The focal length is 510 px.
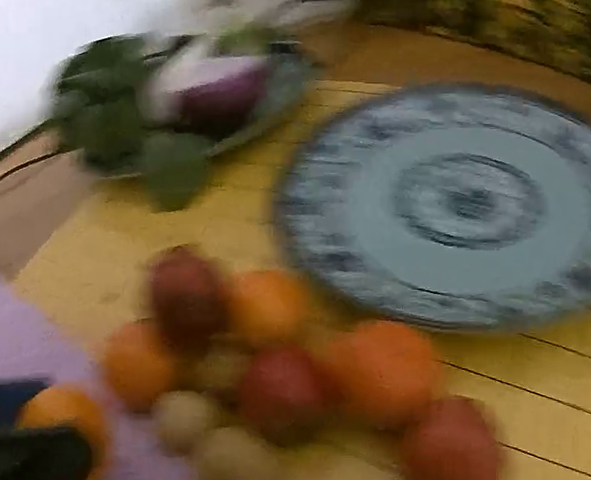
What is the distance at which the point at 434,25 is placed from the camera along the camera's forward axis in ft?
1.281

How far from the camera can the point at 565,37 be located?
30.0 cm

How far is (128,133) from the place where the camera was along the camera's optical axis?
299mm

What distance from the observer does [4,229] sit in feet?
1.133

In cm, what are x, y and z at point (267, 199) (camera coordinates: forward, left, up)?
(26.6, 1.4, 2.1)

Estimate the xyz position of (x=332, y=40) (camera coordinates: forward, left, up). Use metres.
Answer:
(0.427, -0.031, 0.180)

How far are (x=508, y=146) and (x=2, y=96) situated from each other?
45.6 cm

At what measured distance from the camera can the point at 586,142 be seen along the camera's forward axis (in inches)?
8.93

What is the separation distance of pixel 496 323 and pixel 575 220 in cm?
7.9

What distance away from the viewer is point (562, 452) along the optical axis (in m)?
0.135

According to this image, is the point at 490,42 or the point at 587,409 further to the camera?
the point at 490,42

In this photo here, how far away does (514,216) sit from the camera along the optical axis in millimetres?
209

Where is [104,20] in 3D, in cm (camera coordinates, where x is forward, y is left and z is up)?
(42.6, 17.6, 21.6)

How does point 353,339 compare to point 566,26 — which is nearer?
point 353,339

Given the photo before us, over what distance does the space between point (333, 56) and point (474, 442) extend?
34.6 centimetres

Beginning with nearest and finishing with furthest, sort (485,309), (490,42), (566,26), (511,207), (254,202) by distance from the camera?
(485,309), (511,207), (254,202), (566,26), (490,42)

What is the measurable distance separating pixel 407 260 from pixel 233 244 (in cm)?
8.8

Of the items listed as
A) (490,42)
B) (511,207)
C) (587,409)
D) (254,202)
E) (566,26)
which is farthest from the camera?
(490,42)

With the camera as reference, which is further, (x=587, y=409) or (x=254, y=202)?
(x=254, y=202)

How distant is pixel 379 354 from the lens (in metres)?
0.147

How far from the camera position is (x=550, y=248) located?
0.627ft

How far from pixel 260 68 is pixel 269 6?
0.672 feet

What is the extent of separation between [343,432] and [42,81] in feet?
1.483
